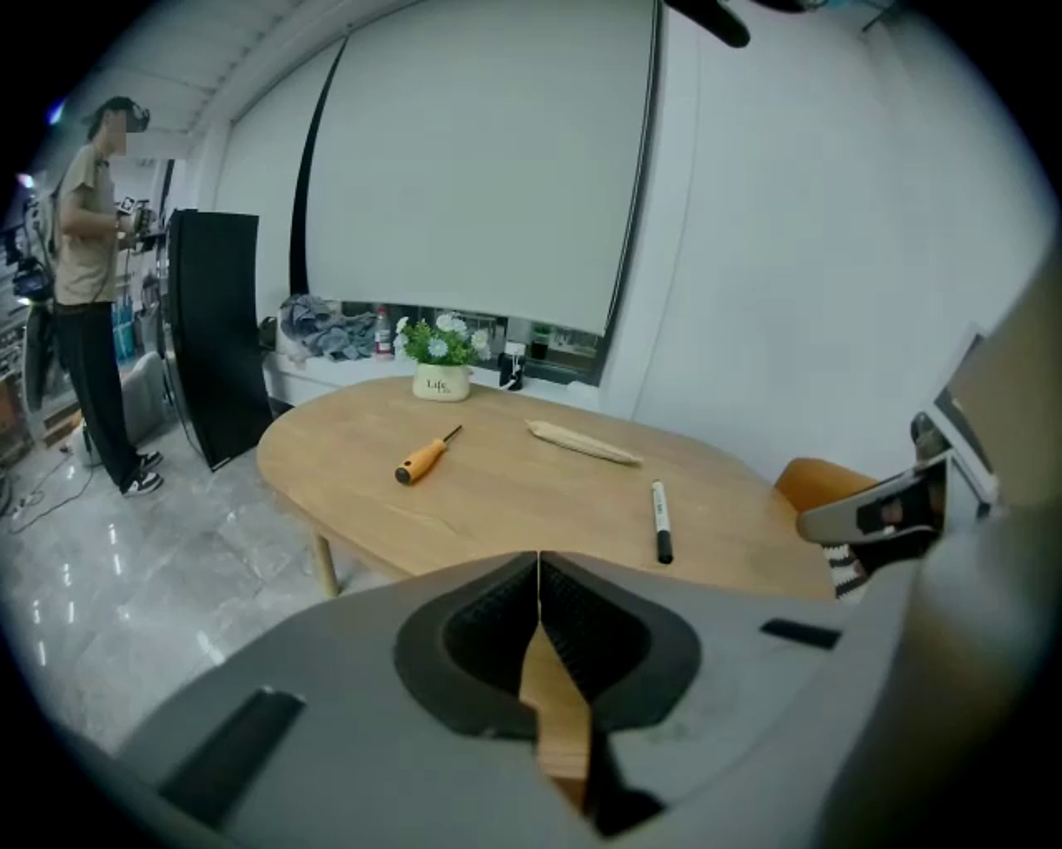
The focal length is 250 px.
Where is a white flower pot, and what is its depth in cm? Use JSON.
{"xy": [437, 383], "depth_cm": 49.9}
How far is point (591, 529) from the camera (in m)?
0.268
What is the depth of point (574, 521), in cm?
27.6
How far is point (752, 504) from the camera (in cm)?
34.3
